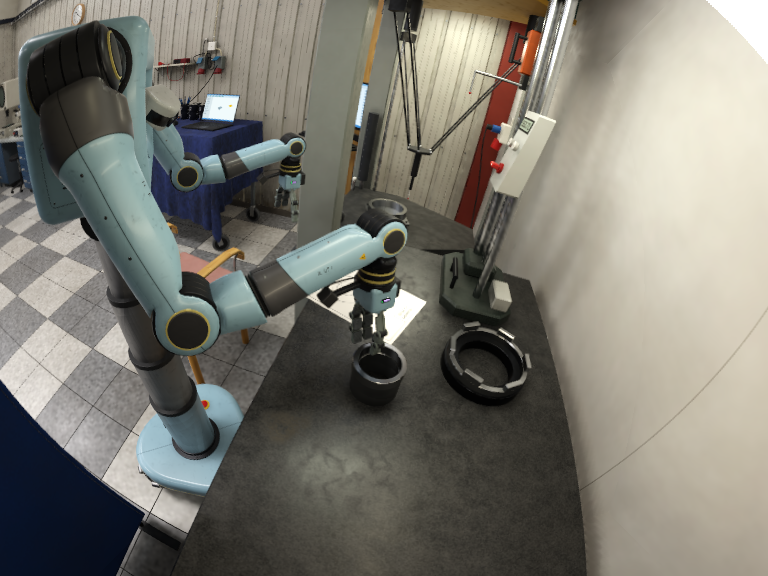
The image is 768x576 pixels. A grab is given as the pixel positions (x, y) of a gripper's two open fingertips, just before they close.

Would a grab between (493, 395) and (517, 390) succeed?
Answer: No

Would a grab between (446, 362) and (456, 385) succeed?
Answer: No

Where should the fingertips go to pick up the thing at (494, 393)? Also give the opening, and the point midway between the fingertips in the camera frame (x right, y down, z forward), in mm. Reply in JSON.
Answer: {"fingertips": [[492, 385], [518, 399]], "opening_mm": 68, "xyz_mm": [263, 227, 660]}

